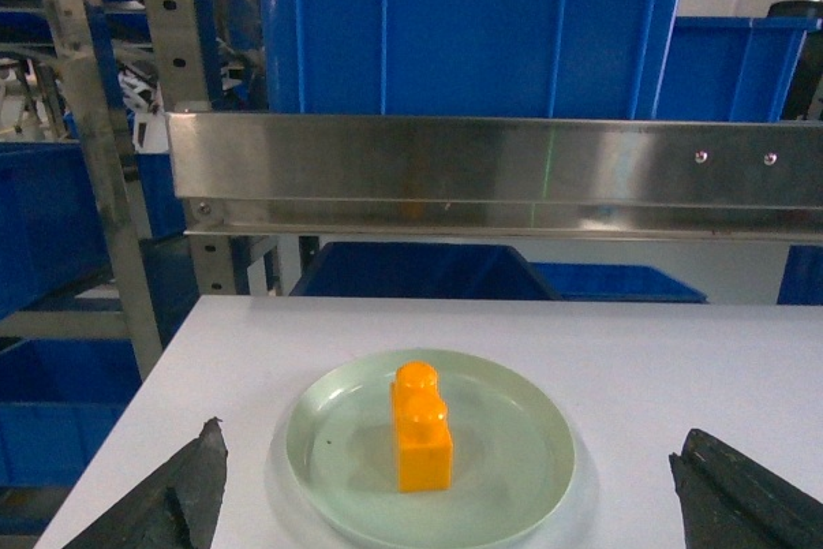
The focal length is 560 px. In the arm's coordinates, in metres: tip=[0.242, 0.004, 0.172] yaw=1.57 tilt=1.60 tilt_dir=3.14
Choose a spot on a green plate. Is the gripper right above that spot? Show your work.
Green plate: at (512, 437)
Where the gripper would land: below the picture
Offset right in the picture: about 0.069 m
Offset up in the picture: about 0.213 m
Picture right, in the arm's axes = (cos(yaw), sin(yaw)) = (cos(1.57), sin(1.57)) = (0.001, 1.000)
Picture up, in the arm's axes = (-sin(yaw), cos(yaw)) = (-1.000, 0.001)
Move = offset right * picture right + offset up * picture up = 0.069 * (0.001, 1.000) + 0.213 * (-1.000, 0.001) = (-0.213, 0.069) m
New position = tip + move = (0.242, 0.004) + (-0.213, 0.069) = (0.029, 0.073) m
Distance to move = sqrt((-0.213)^2 + 0.069^2) = 0.224 m
Lined up (within 0.02 m)? 0.224 >= 0.02, so no
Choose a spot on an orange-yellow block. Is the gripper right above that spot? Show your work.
Orange-yellow block: at (423, 441)
Where the gripper would land: below the picture
Offset right in the picture: about 0.007 m
Offset up in the picture: about 0.168 m
Picture right, in the arm's axes = (cos(yaw), sin(yaw)) = (cos(1.57), sin(1.57)) = (0.001, 1.000)
Picture up, in the arm's axes = (-sin(yaw), cos(yaw)) = (-1.000, 0.001)
Move = offset right * picture right + offset up * picture up = 0.007 * (0.001, 1.000) + 0.168 * (-1.000, 0.001) = (-0.168, 0.007) m
New position = tip + move = (0.242, 0.004) + (-0.168, 0.007) = (0.074, 0.011) m
Distance to move = sqrt((-0.168)^2 + 0.007^2) = 0.168 m
Lined up (within 0.02 m)? 0.168 >= 0.02, so no
